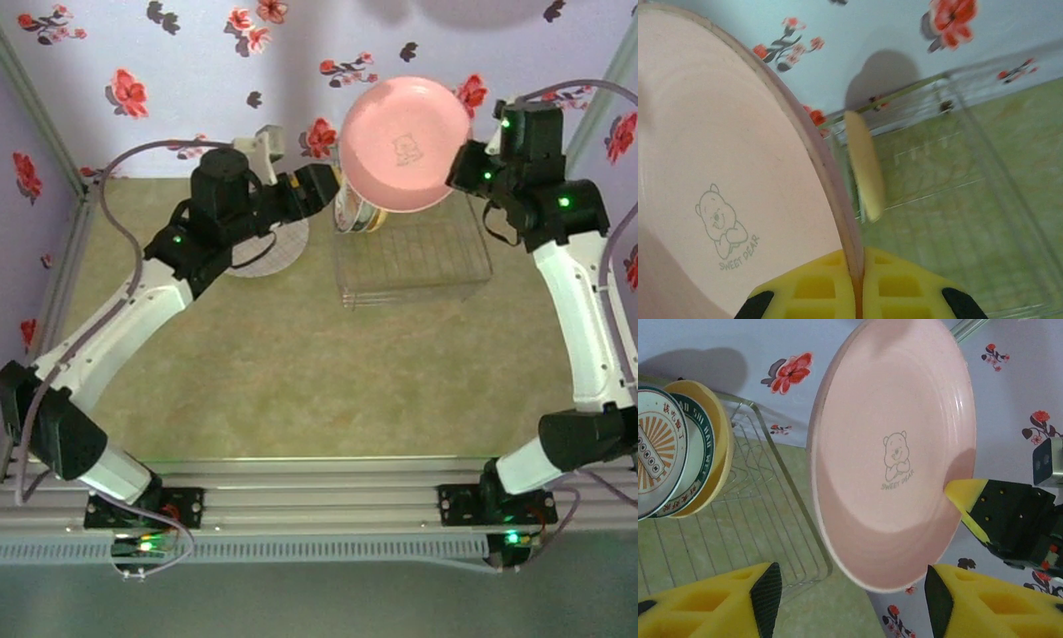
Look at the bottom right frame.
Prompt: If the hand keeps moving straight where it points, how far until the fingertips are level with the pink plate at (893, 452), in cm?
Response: 12.4 cm

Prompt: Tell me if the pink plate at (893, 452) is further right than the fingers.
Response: yep

